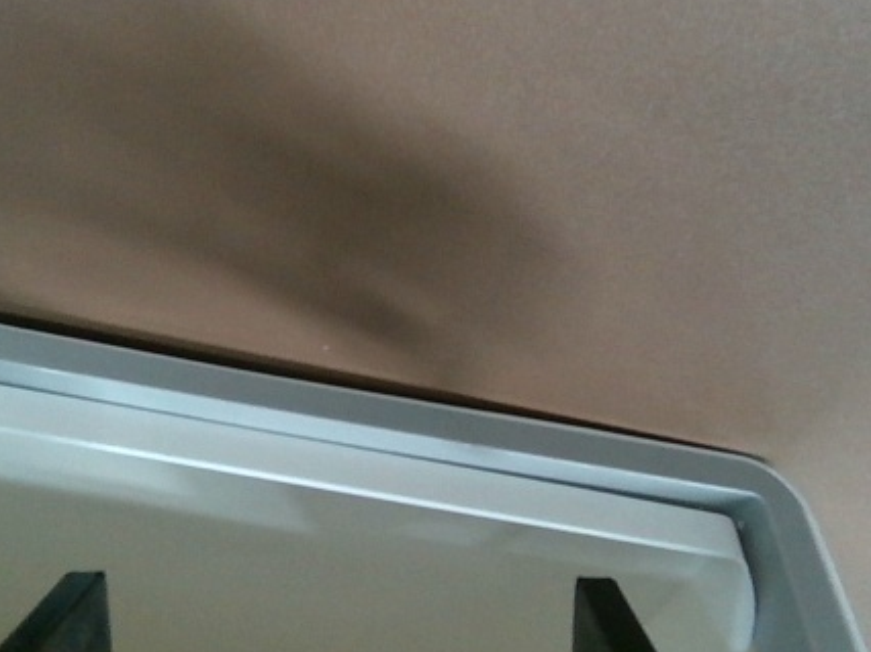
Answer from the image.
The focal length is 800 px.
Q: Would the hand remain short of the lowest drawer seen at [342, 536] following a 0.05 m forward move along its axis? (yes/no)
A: No.
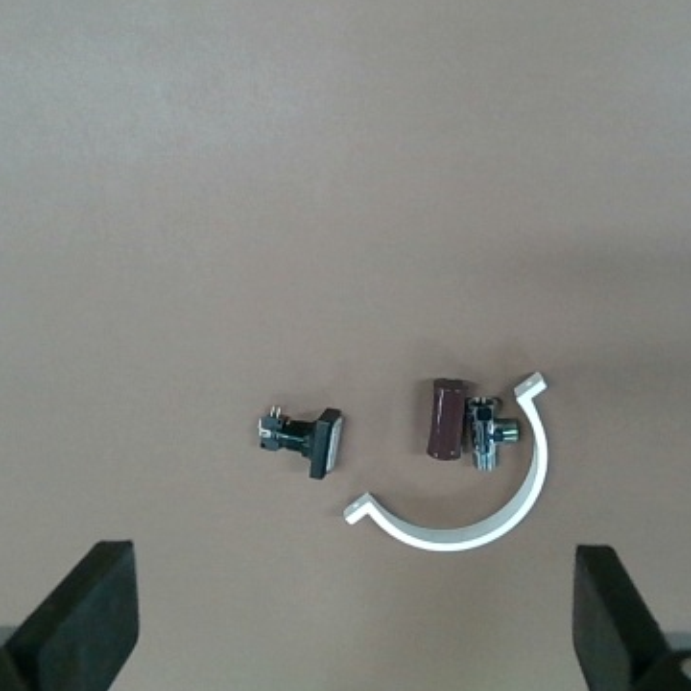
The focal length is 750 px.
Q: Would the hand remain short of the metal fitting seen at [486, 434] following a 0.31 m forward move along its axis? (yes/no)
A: Yes.
